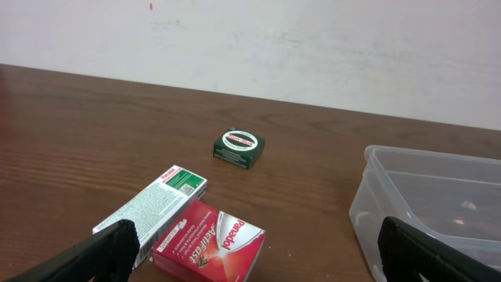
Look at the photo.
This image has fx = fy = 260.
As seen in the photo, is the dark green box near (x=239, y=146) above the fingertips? yes
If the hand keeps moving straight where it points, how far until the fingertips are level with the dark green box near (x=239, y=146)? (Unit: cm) roughly 27.6 centimeters
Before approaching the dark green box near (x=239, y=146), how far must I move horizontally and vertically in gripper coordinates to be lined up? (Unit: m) left: 0.020 meters, down: 0.105 meters
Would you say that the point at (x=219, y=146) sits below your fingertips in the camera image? no
